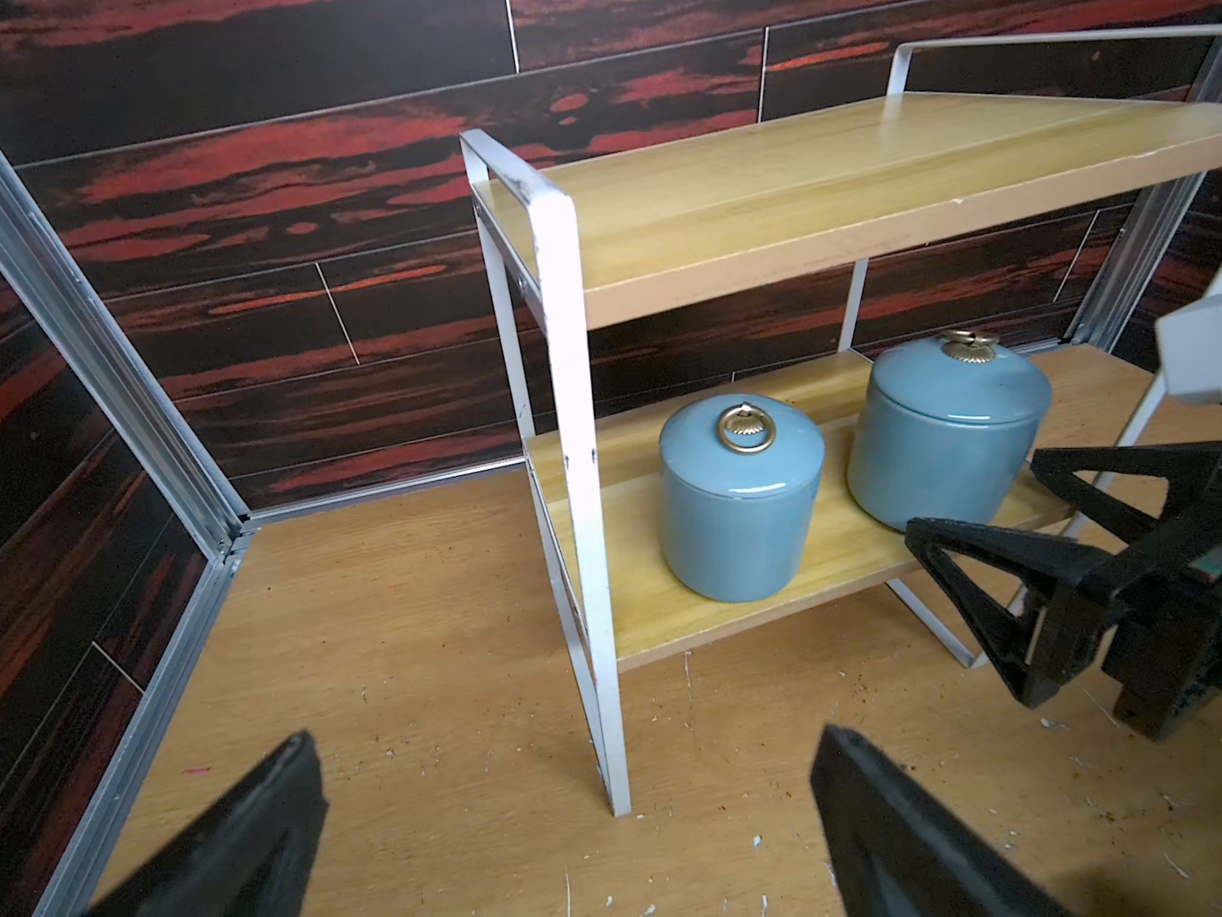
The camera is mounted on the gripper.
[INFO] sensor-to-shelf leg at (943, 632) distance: 41 cm
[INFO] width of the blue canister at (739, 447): 7 cm
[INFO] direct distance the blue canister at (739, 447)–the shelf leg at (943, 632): 32 cm
